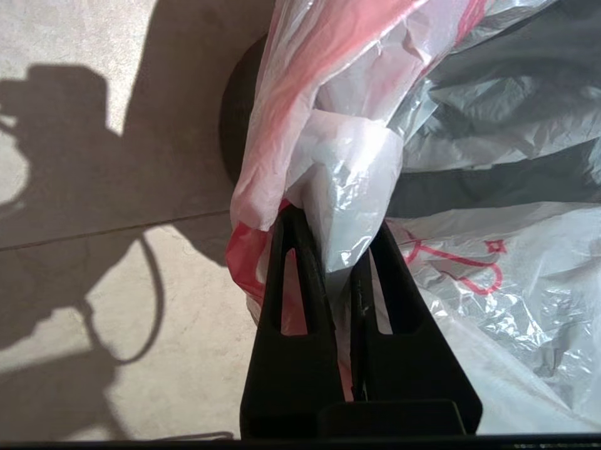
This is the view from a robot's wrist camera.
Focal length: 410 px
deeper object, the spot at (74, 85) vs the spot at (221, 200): the spot at (221, 200)
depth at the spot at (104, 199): 37.0 cm
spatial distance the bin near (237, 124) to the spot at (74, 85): 14.1 cm
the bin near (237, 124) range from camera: 39.0 cm
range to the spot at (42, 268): 36.5 cm
